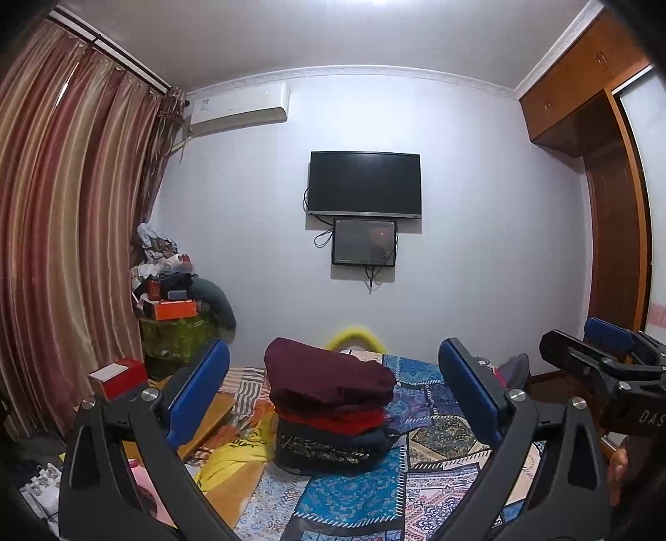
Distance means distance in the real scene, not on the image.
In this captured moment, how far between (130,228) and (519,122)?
3.124m

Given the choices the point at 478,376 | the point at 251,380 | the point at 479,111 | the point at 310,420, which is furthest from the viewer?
the point at 479,111

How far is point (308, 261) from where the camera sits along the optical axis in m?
1.648

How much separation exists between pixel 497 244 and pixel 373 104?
1.315 meters

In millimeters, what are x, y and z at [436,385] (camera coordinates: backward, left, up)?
(-806, -369, -420)

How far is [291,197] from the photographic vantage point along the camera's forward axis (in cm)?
163.5

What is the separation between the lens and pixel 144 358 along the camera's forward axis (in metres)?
1.298

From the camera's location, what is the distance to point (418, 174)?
1492 millimetres

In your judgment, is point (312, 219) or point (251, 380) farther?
point (312, 219)

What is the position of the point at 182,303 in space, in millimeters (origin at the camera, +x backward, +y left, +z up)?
(-1304, 884, -200)

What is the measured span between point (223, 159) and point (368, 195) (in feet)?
3.639

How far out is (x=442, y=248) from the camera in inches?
61.48

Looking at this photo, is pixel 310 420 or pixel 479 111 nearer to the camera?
pixel 310 420

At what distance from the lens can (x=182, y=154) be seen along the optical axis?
67.13 inches

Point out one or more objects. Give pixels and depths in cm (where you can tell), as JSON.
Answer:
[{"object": "smaller screen", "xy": [364, 242], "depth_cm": 153.8}, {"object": "wooden wardrobe", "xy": [591, 92]}, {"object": "dark television", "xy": [364, 183], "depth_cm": 152.4}, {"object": "patchwork bedspread", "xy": [354, 495]}, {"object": "maroon garment", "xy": [329, 377], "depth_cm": 47.0}, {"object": "crumpled yellow cloth", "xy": [237, 454], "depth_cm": 44.4}]

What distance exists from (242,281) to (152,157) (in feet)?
4.022

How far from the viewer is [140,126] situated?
1.291m

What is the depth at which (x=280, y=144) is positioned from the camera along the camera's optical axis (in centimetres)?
162.2
